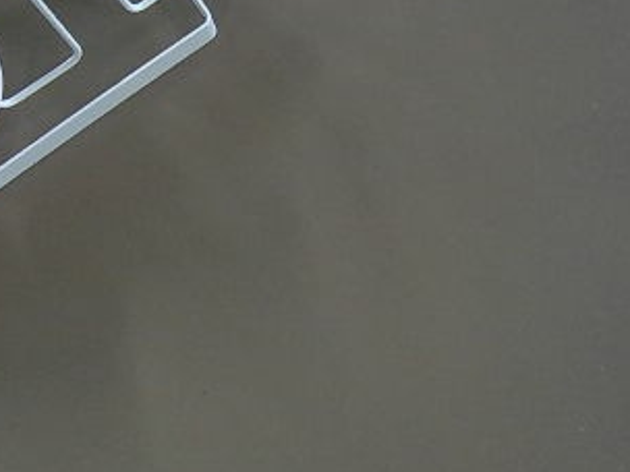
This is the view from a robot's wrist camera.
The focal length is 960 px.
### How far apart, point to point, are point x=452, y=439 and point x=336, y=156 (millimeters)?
133 mm

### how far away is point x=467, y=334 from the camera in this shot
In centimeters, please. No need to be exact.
41 cm

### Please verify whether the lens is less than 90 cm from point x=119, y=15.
yes

